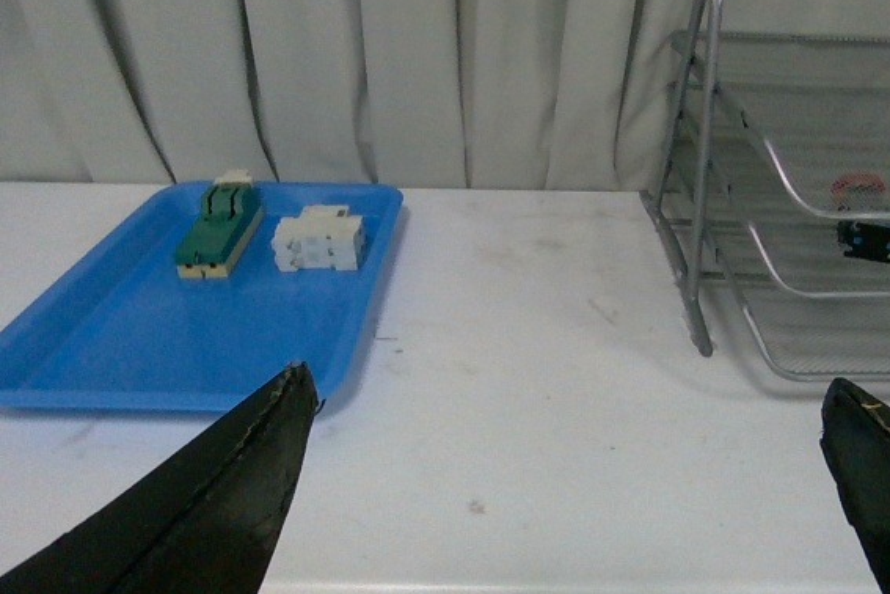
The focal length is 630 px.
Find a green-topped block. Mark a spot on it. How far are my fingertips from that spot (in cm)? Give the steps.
Where the fingertips would meet: at (556, 372), depth ≈ 10.2 cm
Green-topped block: at (217, 228), depth ≈ 59.1 cm
Ahead = object depth - fingertip depth = 59.1 - 10.2 = 48.9 cm
Right of the fingertips ≈ -27.8 cm
Down from the fingertips ≈ -3.2 cm
Total distance = √(ahead² + right² + down²) = √(48.9² + (-27.8)² + (-3.2)²) = 56.3 cm
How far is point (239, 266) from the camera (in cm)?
58.8
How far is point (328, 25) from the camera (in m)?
0.617
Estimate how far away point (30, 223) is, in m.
0.647
